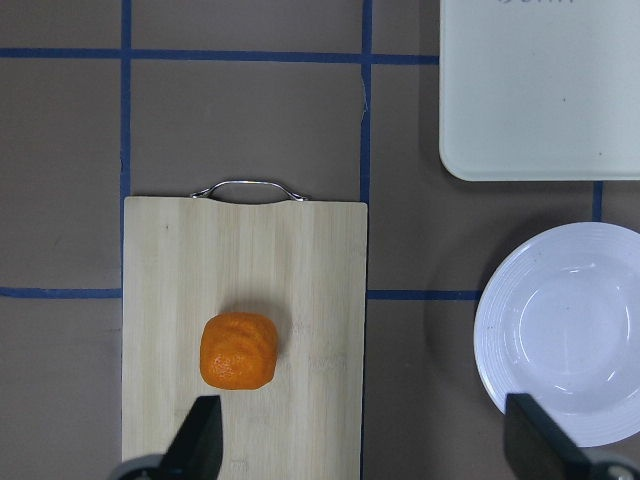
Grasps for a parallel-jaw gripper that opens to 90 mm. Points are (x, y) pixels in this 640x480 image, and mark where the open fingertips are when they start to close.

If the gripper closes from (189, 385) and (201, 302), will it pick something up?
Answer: No

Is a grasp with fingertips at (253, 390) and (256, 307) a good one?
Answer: Yes

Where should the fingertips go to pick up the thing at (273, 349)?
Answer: [[192, 348], [289, 348]]

